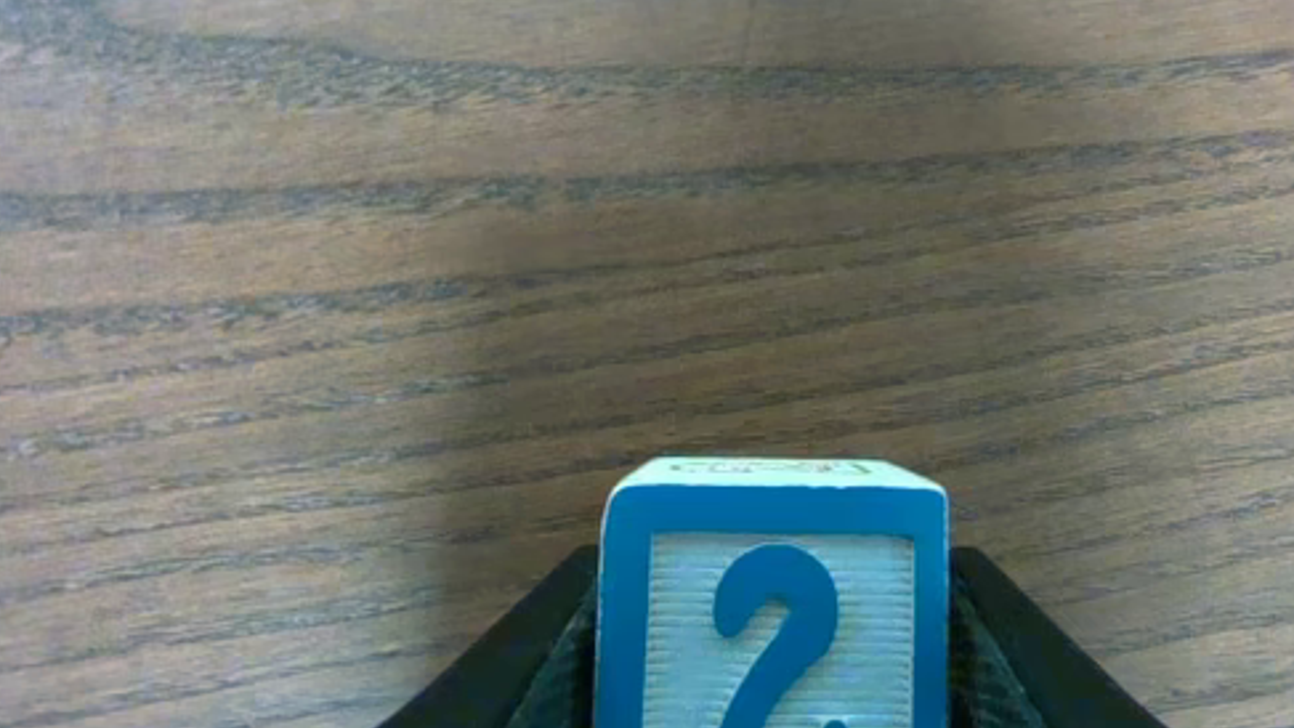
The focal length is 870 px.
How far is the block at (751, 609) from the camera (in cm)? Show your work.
Real span ≈ 3.0 cm
Endpoints: (599, 609), (947, 609)
Span in the image = 947 − 599 = 348 px
Depth = focal length × real span ÷ span in the image = 870 × 3.0 ÷ 348 = 7.5 cm
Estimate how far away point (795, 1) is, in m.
0.114
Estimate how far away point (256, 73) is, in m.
0.110
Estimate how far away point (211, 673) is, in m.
0.100
